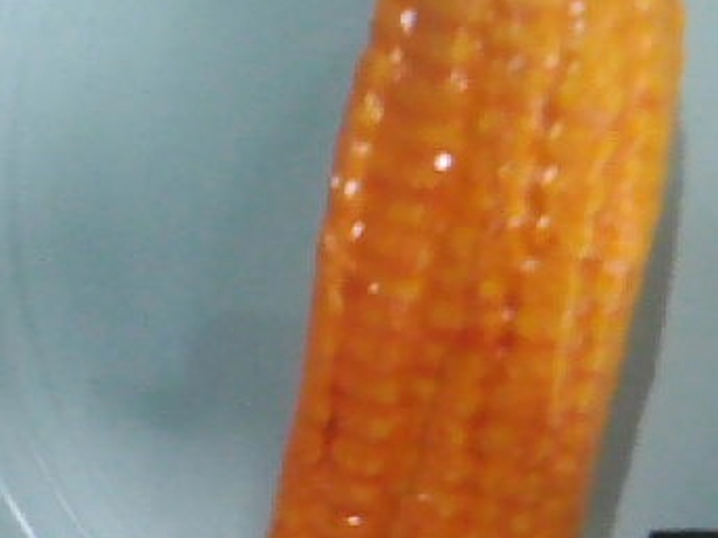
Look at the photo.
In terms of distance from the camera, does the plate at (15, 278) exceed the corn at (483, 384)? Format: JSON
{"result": true}
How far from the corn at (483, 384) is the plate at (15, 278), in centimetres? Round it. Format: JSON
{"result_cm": 9}
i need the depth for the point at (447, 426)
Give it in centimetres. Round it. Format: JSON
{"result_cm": 12}
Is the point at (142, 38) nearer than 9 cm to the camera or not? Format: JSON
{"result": false}
